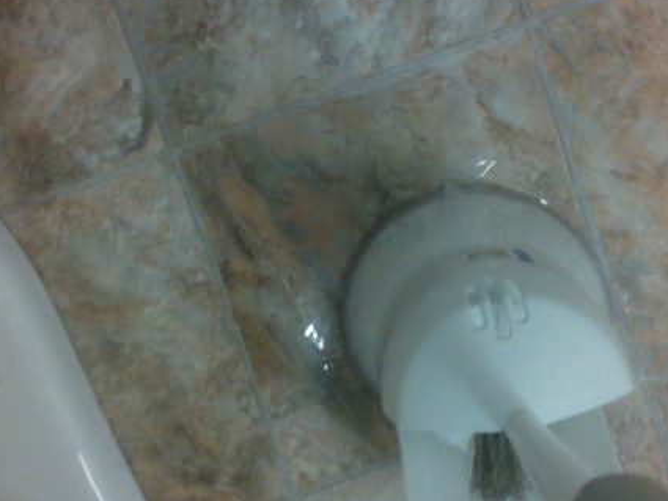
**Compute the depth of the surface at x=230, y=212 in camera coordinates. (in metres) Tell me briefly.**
The surface at x=230, y=212 lies at roughly 0.507 m from the camera.

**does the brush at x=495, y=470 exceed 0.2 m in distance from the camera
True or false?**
true

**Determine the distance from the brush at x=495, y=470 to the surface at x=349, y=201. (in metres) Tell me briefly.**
distance from the brush at x=495, y=470 to the surface at x=349, y=201 is roughly 0.166 m

